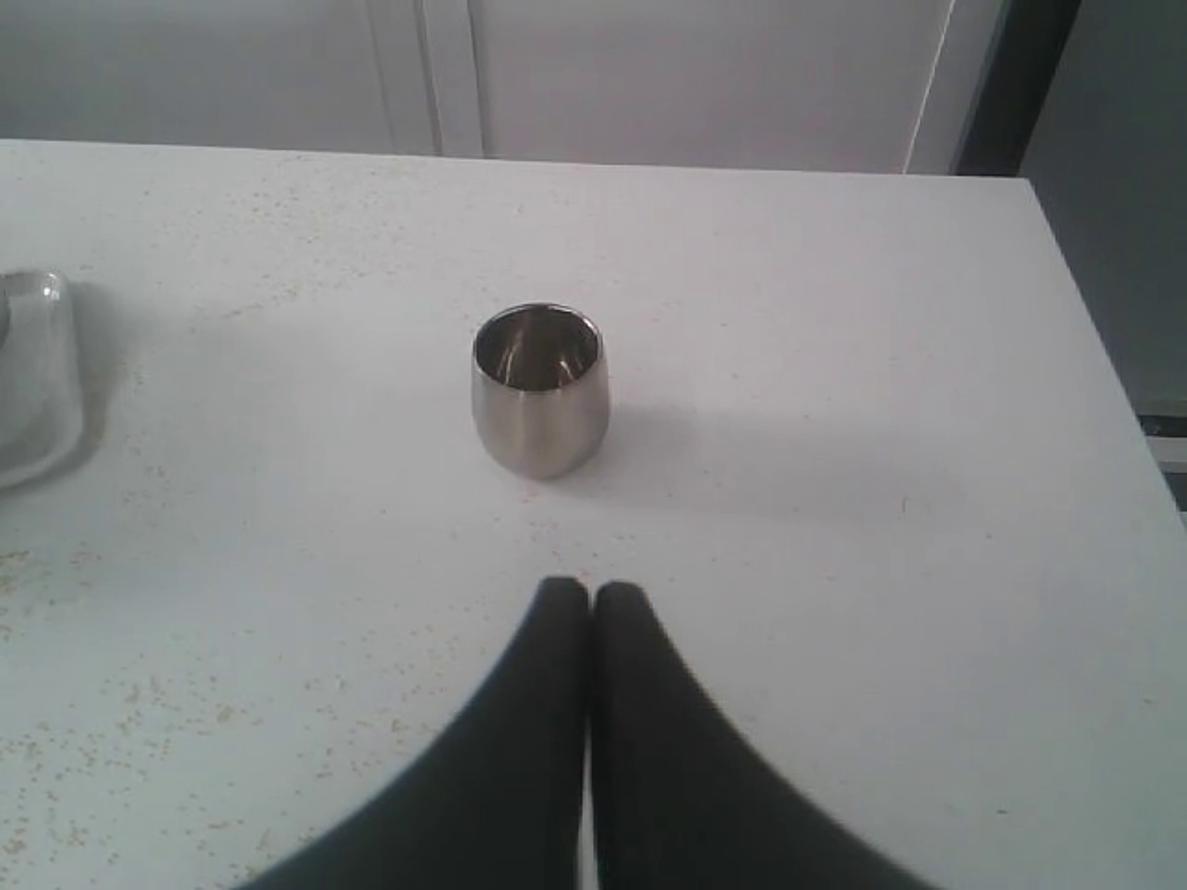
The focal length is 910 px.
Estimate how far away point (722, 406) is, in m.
0.536
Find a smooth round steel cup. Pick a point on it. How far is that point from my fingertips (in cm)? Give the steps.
Where the fingertips would meet: pixel (587, 650), depth ≈ 12.0 cm
Smooth round steel cup: pixel (549, 440), depth ≈ 47.0 cm
Forward = object depth - fingertip depth = 47.0 - 12.0 = 35.0 cm
Right of the fingertips ≈ -2.1 cm
Down from the fingertips ≈ -1.5 cm
Total distance = √(forward² + right² + down²) = √(35.0² + (-2.1)² + (-1.5)²) = 35.1 cm
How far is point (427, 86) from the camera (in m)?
1.113
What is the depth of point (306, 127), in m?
1.167
